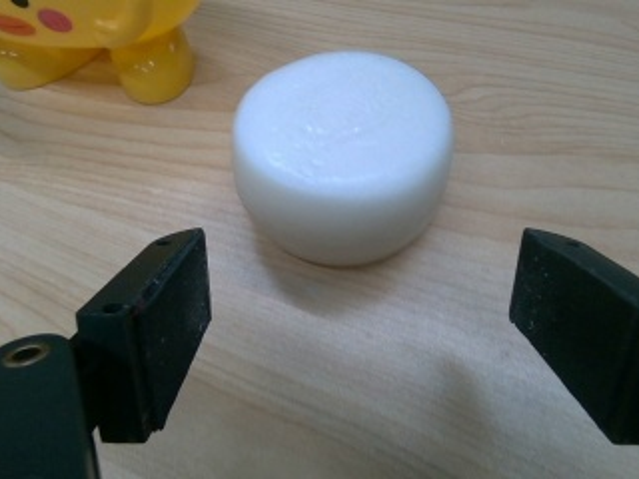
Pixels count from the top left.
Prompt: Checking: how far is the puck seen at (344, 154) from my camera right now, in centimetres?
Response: About 11.2cm

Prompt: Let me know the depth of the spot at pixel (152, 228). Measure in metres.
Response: About 0.147m

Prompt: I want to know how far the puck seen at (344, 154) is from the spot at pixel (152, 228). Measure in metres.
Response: About 0.074m

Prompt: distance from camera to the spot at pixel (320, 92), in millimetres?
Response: About 125mm

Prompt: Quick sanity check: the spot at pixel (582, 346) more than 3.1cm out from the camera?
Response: Yes

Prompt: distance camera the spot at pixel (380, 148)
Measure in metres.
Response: About 0.113m

